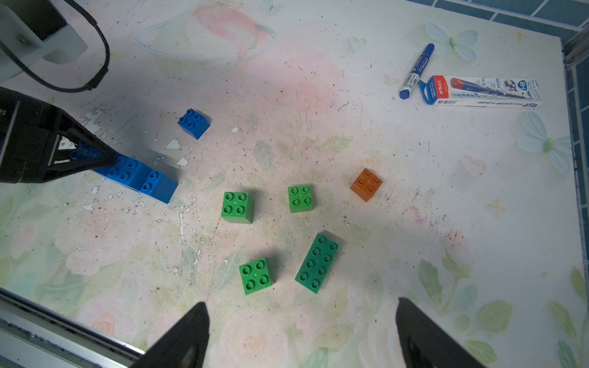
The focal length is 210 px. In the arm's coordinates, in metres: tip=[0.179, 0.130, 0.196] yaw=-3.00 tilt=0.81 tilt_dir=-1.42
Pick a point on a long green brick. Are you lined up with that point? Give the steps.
Long green brick: pixel (317, 262)
Spot straight below the gripper: (299, 284)
Error right in the picture ≈ 0.023 m
Error up in the picture ≈ 0.024 m
Picture right, in the arm's axes = (cos(yaw), sin(yaw)) = (cos(-3.00), sin(-3.00)) = (-0.990, -0.141)
Picture up, in the arm's axes = (-sin(yaw), cos(yaw)) = (0.141, -0.990)
Move = error right × picture right + error up × picture up = 0.023 × (-0.990, -0.141) + 0.024 × (0.141, -0.990) = (-0.019, -0.027) m
New position = tip + move = (0.179, 0.130) + (-0.019, -0.027) = (0.160, 0.103) m
Distance to move = √((-0.019)² + (-0.027)²) = 0.033 m
Lined up (within 0.02 m)? 0.033 ≥ 0.02, so no
